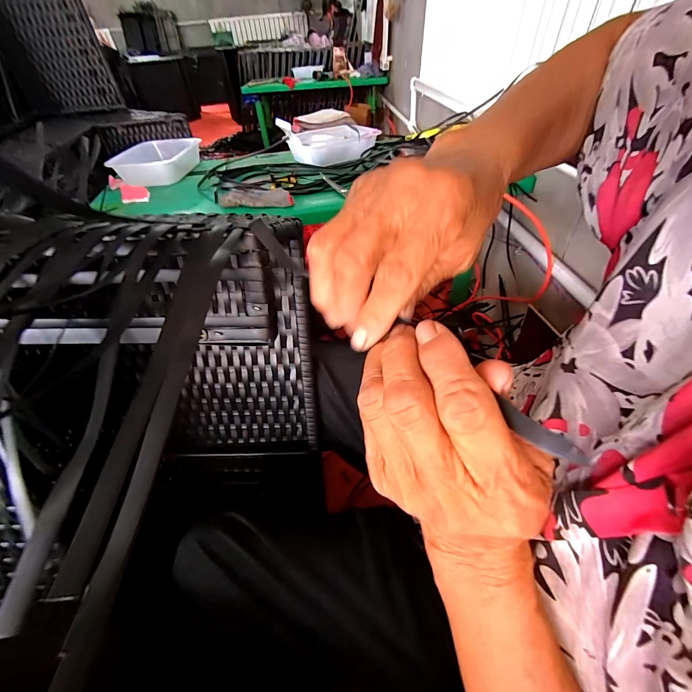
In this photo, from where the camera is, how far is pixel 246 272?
0.212m

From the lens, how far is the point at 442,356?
0.388 ft

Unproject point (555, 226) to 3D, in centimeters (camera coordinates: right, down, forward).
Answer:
(49.1, -28.0, 73.9)

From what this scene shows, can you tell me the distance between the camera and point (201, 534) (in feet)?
1.176

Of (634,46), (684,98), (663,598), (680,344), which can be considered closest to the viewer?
(663,598)

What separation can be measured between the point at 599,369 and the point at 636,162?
0.488 feet

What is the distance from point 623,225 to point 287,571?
0.410m

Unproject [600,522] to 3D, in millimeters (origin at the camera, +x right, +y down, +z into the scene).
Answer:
(127, 88, 157)

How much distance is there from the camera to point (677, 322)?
0.162 m

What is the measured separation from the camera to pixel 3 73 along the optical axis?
3.329 feet

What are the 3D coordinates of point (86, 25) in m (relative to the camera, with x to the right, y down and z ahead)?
(-0.864, -1.069, 1.051)

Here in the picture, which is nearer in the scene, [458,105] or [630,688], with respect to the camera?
[630,688]

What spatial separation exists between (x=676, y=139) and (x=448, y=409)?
0.738ft

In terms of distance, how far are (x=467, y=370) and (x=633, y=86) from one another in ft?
0.836

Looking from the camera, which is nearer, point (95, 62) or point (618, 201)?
point (618, 201)

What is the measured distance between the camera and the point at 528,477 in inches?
4.25

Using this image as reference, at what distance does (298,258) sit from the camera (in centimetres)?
37.6

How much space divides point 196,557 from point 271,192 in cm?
78.3

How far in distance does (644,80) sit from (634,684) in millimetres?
336

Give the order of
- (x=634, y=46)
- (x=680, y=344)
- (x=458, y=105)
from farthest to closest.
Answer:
(x=458, y=105) → (x=634, y=46) → (x=680, y=344)

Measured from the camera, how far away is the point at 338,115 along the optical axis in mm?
2391

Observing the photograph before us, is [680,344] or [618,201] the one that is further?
[618,201]

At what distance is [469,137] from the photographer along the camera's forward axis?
19.3 cm
